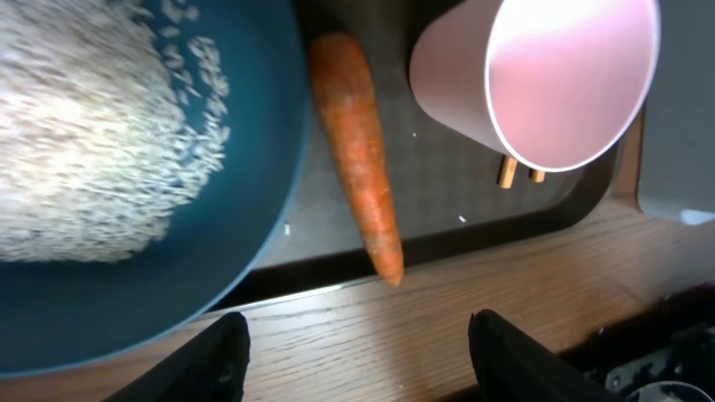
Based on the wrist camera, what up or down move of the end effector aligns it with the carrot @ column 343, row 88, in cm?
Up 4.6 cm.
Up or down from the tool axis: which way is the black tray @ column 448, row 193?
Down.
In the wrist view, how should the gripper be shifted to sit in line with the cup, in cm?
Right 8.4 cm, then up 5.3 cm.
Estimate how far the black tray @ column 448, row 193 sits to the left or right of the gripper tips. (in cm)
Right 5.5 cm.
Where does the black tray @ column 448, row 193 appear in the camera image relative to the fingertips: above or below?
Above.
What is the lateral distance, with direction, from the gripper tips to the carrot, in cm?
Left 0.7 cm.
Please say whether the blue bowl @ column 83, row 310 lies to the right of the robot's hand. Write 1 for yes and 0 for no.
0
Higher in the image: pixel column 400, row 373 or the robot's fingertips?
The robot's fingertips.
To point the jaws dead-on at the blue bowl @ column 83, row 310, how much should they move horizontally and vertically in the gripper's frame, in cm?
Left 12.1 cm, then down 4.0 cm.
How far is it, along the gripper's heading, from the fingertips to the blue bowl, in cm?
4.9 cm.
